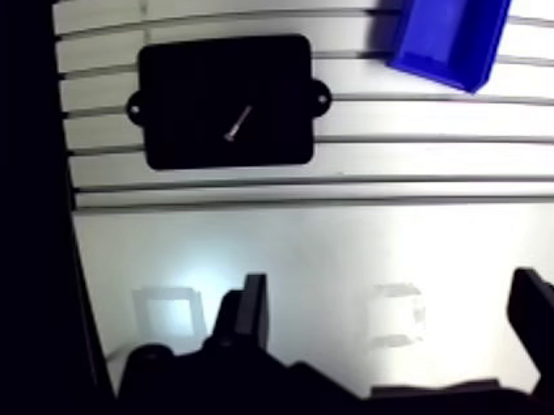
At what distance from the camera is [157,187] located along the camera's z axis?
621 mm

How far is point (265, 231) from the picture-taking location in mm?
618

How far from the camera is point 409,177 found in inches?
23.60

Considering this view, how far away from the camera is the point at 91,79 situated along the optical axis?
22.83 inches

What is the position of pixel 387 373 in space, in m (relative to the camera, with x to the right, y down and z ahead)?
(0.155, 0.236, 0.674)

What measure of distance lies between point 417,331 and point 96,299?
1.459 feet

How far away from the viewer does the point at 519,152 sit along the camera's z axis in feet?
1.896

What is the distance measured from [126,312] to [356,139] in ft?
1.266

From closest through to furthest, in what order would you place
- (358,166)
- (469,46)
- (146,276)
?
(469,46) < (358,166) < (146,276)

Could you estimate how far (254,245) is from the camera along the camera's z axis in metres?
0.625

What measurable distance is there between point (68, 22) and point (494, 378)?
2.523ft

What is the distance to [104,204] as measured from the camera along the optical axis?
0.632 metres

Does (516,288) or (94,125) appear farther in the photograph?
(94,125)

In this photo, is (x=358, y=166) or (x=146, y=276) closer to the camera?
(x=358, y=166)

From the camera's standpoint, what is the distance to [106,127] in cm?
59.9

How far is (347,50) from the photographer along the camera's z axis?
555 mm

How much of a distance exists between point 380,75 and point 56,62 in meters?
0.401

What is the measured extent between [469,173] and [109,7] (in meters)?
0.486

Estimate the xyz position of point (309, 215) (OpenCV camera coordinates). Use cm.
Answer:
(4.0, 1.0, 60.9)

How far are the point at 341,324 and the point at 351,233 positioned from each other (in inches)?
5.07

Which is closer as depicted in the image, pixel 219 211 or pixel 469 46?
pixel 469 46

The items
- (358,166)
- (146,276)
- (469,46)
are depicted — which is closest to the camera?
(469,46)

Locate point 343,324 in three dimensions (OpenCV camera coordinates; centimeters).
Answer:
(8.8, 15.5, 65.2)
